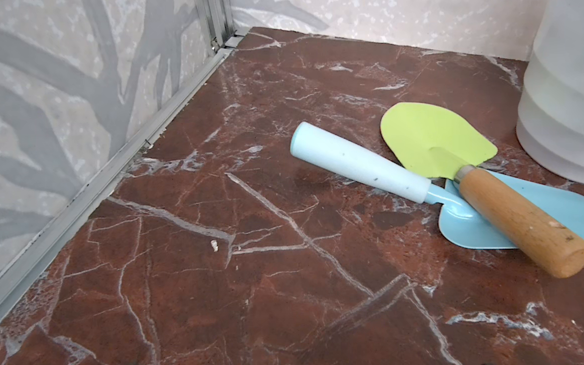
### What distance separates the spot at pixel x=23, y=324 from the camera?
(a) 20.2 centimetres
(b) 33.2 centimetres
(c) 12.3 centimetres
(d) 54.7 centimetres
a

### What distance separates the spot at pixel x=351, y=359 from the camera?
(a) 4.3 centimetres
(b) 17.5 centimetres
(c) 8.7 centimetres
b

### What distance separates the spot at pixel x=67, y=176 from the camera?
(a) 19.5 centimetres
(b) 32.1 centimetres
b

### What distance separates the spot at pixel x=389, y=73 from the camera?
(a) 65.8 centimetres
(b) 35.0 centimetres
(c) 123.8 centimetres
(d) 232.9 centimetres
b

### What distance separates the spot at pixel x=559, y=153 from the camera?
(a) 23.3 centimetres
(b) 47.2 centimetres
a

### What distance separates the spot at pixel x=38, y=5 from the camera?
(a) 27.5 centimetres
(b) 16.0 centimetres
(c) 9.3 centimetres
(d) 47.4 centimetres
a

